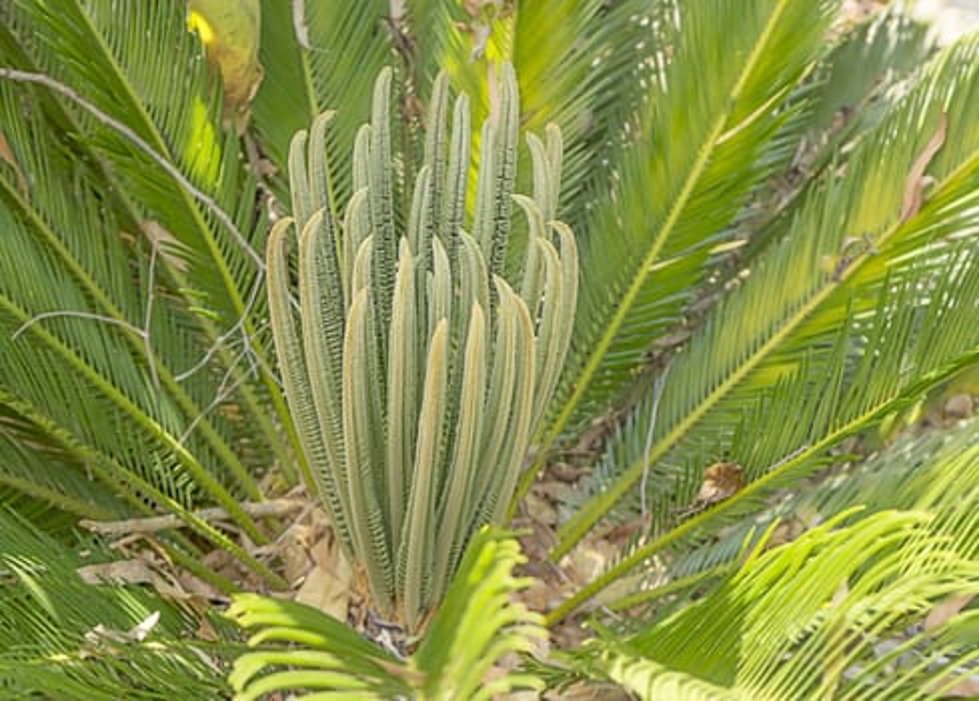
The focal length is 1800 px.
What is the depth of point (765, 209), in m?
1.827
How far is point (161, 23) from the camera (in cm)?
153.5
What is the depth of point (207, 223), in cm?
158.0
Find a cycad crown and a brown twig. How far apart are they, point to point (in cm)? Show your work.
Cycad crown: pixel (421, 337), depth: about 142.6 cm
Brown twig: pixel (203, 515), depth: about 155.5 cm
Difference across the image: about 24.6 cm
Depth difference = 155.5 - 142.6 = 12.9 cm
Straight-line distance = sqrt(difference across the image^2 + depth difference^2) = sqrt(24.6^2 + 12.9^2) = 27.8 cm
